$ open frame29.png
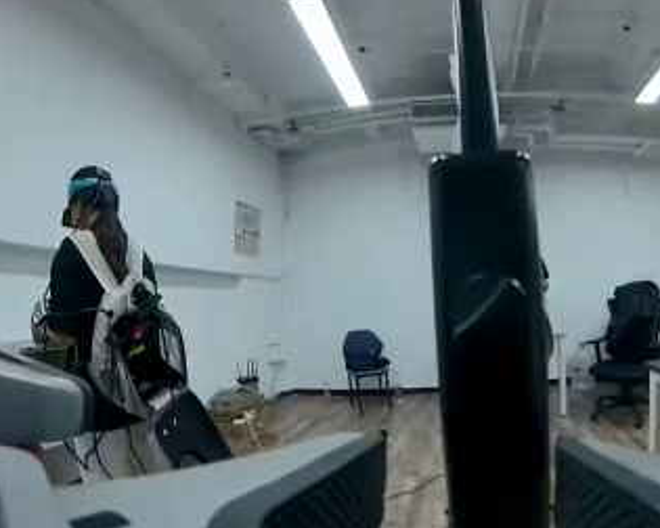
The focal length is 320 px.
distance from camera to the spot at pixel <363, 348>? 339 cm
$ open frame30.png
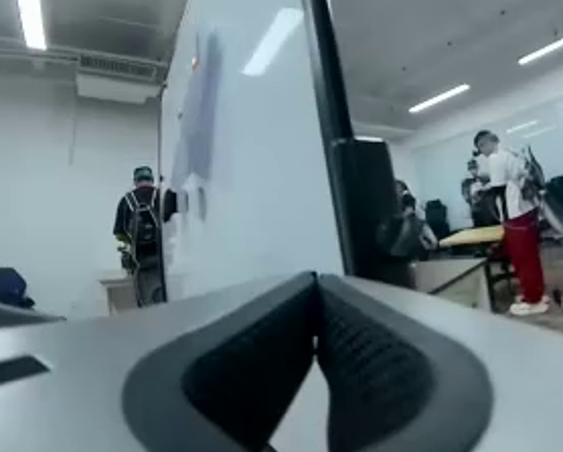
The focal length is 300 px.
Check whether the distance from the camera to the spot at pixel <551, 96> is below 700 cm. yes
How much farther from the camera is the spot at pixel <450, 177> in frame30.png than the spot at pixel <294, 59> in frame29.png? 276 cm
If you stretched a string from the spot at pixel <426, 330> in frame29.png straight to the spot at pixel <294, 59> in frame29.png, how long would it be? 312 cm
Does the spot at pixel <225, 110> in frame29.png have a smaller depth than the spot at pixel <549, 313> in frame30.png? no
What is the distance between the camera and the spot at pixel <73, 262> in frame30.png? 350 cm
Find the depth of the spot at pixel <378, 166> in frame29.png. 390 cm
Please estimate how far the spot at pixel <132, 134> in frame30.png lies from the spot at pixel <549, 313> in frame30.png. 503 cm
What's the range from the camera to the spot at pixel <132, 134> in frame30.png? 387 cm
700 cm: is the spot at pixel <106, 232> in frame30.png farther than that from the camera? no
